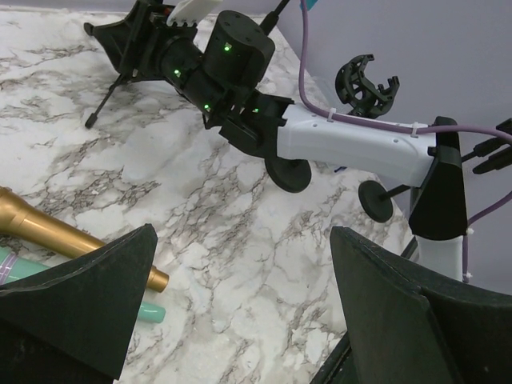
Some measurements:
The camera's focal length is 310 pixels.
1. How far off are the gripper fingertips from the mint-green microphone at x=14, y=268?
11.2 inches.
